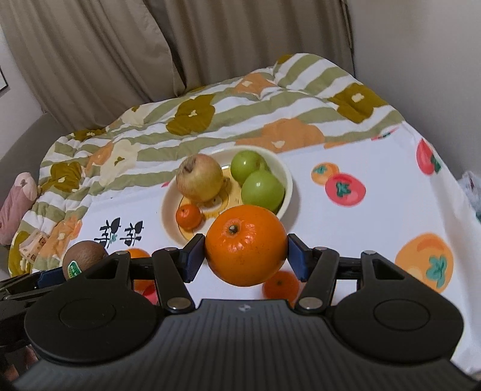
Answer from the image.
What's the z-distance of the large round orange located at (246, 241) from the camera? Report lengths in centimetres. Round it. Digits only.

12

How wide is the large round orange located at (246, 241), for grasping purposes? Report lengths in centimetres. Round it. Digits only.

5

